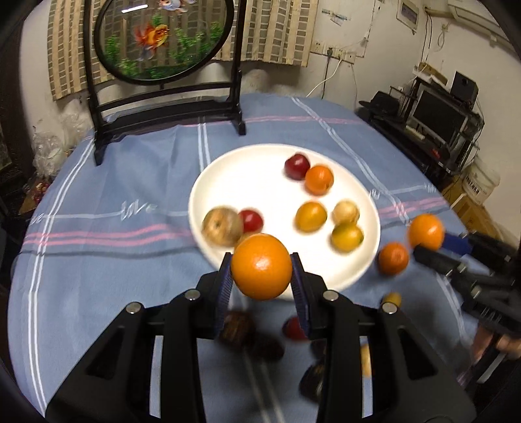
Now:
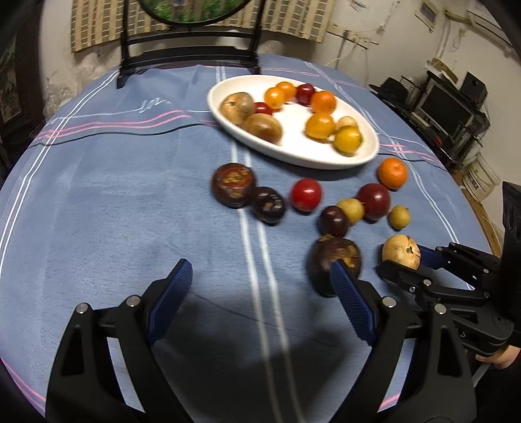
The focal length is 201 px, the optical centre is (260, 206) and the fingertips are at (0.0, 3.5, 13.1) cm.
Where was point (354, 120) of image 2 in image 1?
[353, 205]
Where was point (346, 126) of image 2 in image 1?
[345, 222]
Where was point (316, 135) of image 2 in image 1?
[310, 227]
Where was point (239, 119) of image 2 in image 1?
[227, 242]
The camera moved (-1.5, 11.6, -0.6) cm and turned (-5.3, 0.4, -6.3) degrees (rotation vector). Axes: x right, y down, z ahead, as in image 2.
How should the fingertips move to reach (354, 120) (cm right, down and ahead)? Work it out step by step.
Match in image 1: (353, 205)
Lens distortion: too large to triangulate
Depth by eye ≈ 25.2 cm
Right of the camera ≈ 13.7 cm
Down from the camera ≈ -12.5 cm
From the fingertips = (right, down, depth) - fingertips = (13.7, -12.5, 25.2) - (0.0, 3.5, 13.1) = (13.7, -16.0, 12.1) cm
Between the fingers? no
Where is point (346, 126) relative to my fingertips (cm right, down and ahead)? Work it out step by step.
Match in image 1: (345, 222)
Lens distortion: too large to triangulate
Depth by eye ≈ 22.9 cm
Right of the camera ≈ 11.2 cm
Down from the camera ≈ -10.4 cm
From the fingertips = (right, down, depth) - fingertips = (11.2, -10.4, 22.9) - (0.0, 3.5, 13.1) = (11.2, -13.9, 9.8) cm
Between the fingers? no
